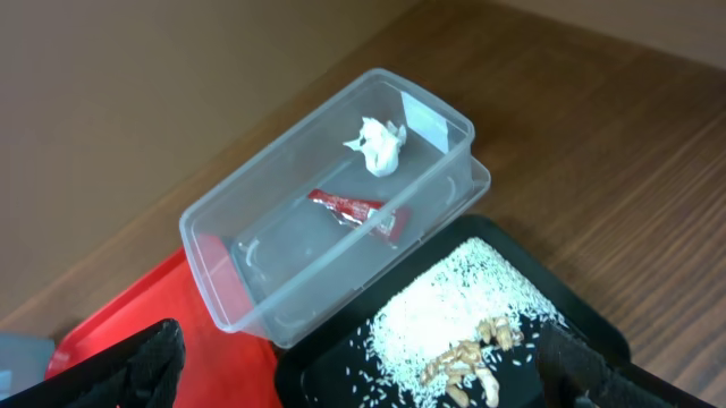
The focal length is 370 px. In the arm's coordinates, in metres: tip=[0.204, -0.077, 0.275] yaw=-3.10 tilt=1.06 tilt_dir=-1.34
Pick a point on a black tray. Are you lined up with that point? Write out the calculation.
Black tray: at (313, 383)
Spot straight below the gripper: below the picture
Offset right in the picture ≈ -0.148 m
Offset up in the picture ≈ 0.035 m
Picture right, in the arm's axes = (cos(yaw), sin(yaw)) = (cos(-3.10), sin(-3.10)) = (-0.999, -0.042)
Picture up, in the arm's axes = (-sin(yaw), cos(yaw)) = (0.042, -0.999)
Move = offset right × picture right + offset up × picture up = -0.148 × (-0.999, -0.042) + 0.035 × (0.042, -0.999) = (0.149, -0.029) m
Target = tip + move = (0.204, -0.077) + (0.149, -0.029) = (0.353, -0.106) m
Distance to move = √(0.149² + (-0.029)²) = 0.152 m
Lined up (within 0.02 m)? 0.152 ≥ 0.02, so no
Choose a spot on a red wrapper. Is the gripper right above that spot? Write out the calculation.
Red wrapper: at (354, 210)
Spot straight below the gripper: below the picture
Offset right in the picture ≈ -0.098 m
Offset up in the picture ≈ 0.226 m
Picture right, in the arm's axes = (cos(yaw), sin(yaw)) = (cos(-3.10), sin(-3.10)) = (-0.999, -0.042)
Picture up, in the arm's axes = (-sin(yaw), cos(yaw)) = (0.042, -0.999)
Move = offset right × picture right + offset up × picture up = -0.098 × (-0.999, -0.042) + 0.226 × (0.042, -0.999) = (0.107, -0.222) m
Target = tip + move = (0.204, -0.077) + (0.107, -0.222) = (0.311, -0.299) m
Distance to move = √(0.107² + (-0.222)²) = 0.246 m
Lined up (within 0.02 m)? 0.246 ≥ 0.02, so no
